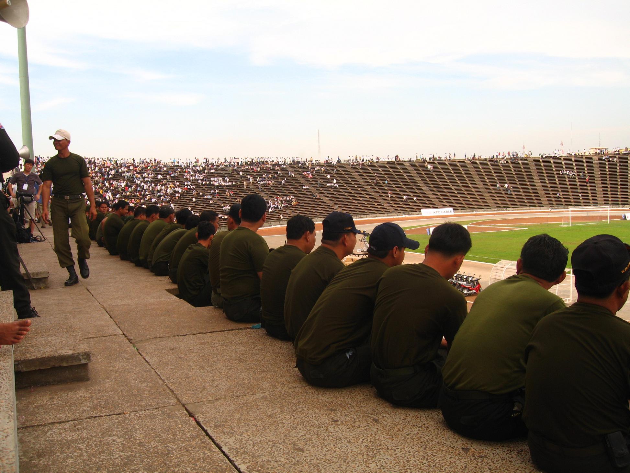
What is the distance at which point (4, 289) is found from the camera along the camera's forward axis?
483 cm

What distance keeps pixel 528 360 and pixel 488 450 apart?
1.93 feet

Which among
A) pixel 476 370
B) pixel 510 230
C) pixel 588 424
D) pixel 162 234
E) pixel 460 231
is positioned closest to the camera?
pixel 588 424

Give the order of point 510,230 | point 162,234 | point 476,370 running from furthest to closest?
point 510,230
point 162,234
point 476,370

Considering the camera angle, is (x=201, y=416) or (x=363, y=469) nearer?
(x=363, y=469)

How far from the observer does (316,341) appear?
3936 millimetres

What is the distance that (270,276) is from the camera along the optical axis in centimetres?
536

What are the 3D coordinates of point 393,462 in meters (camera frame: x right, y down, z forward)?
(0.39, 1.13, 2.86)

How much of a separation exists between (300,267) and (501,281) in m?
1.83

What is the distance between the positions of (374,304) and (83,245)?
5.55 m

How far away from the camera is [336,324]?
396 cm

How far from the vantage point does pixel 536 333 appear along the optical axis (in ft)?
9.20

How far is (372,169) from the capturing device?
256 ft

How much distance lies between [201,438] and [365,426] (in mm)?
939

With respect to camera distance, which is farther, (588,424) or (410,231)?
(410,231)

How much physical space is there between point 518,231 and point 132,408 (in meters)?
43.5

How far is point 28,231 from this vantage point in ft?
45.2

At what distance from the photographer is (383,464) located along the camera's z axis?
2.84m

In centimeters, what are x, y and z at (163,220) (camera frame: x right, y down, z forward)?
(-291, -31, 1094)

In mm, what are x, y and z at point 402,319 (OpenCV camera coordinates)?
(542, 518, 3537)

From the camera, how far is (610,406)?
2.61m

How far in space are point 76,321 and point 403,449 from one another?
4039mm

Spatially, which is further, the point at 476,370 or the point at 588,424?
the point at 476,370
